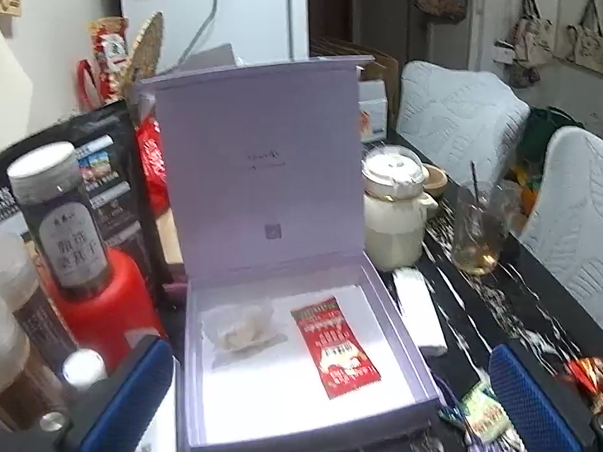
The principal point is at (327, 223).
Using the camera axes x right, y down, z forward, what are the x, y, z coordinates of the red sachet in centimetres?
(0.8, 13.4, 39.9)
